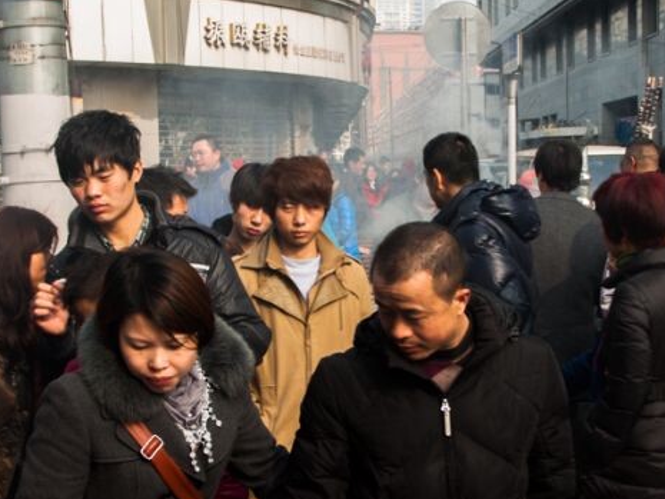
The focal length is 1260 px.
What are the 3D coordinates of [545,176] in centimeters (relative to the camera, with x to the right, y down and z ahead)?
(109, -37, 644)

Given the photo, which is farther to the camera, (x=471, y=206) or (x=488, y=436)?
(x=471, y=206)

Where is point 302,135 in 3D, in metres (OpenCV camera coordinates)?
(-0.42, -1.66, 18.75)

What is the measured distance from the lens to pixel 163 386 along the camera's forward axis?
325 centimetres

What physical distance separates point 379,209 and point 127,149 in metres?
14.4

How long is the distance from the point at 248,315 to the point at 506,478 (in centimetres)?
140

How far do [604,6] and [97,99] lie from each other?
30.2 meters

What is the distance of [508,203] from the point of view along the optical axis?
5382 mm

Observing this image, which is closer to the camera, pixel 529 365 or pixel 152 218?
pixel 529 365

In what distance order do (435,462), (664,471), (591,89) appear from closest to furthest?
(435,462)
(664,471)
(591,89)

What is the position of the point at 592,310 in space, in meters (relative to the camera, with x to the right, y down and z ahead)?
(1.28, 0.30, 6.13)

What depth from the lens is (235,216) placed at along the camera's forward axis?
6.39m

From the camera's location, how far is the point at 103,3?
1494cm

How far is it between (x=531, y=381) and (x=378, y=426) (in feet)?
1.43

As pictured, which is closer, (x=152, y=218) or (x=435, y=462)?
(x=435, y=462)

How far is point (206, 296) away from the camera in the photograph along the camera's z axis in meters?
3.27

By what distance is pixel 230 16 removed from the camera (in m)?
16.3

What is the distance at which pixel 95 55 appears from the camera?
1494 cm

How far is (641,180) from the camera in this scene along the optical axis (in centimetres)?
438

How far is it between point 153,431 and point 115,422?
101mm

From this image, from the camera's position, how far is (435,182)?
5829 millimetres

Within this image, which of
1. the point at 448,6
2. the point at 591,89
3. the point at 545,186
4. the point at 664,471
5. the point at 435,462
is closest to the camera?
the point at 435,462

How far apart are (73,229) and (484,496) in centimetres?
205
